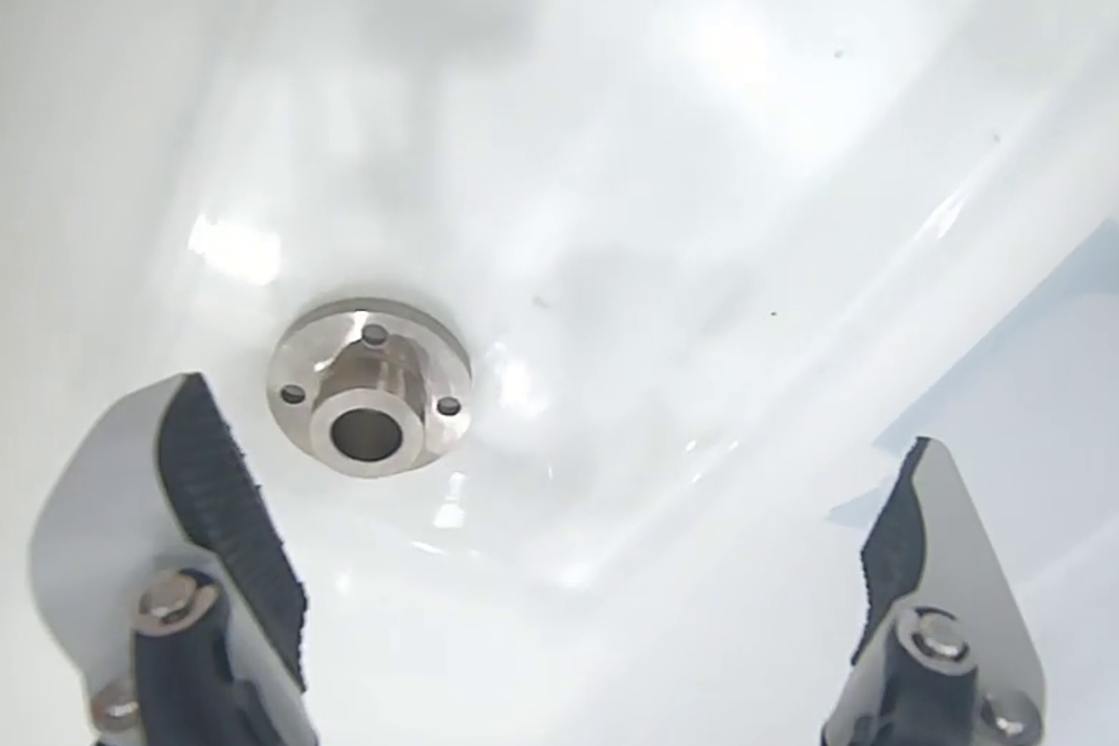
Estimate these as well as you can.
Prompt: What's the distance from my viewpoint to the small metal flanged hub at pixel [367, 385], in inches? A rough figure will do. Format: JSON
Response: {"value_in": 7}

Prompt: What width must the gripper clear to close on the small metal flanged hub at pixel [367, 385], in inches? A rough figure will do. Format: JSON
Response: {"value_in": 2}

